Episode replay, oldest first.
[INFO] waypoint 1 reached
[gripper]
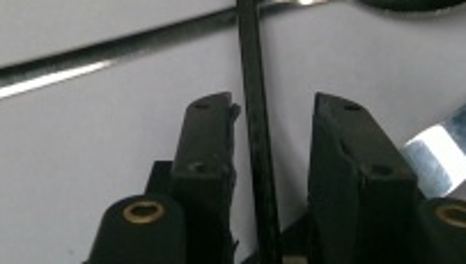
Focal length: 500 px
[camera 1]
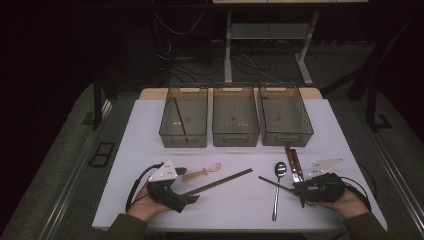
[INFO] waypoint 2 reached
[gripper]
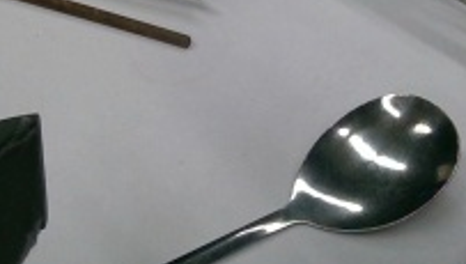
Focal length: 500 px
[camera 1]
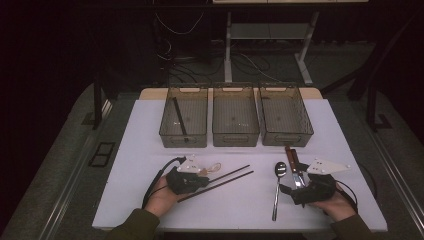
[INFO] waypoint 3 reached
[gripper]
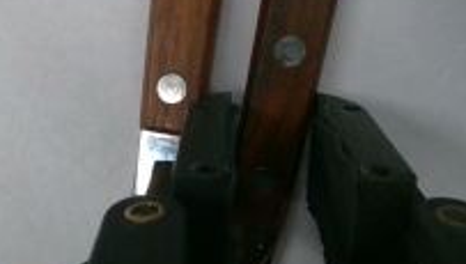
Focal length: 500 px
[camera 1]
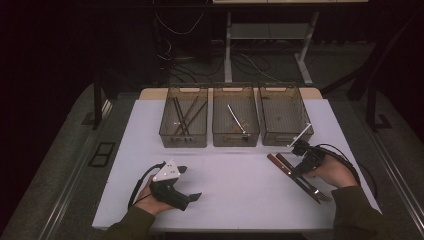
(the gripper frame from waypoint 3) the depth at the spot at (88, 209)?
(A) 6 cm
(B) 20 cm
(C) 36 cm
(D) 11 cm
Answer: D
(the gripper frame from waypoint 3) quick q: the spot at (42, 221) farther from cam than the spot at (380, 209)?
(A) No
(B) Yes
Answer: B
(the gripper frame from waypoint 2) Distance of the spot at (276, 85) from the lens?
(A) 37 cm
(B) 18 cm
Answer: B
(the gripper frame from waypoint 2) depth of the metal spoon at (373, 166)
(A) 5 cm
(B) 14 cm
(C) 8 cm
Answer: B
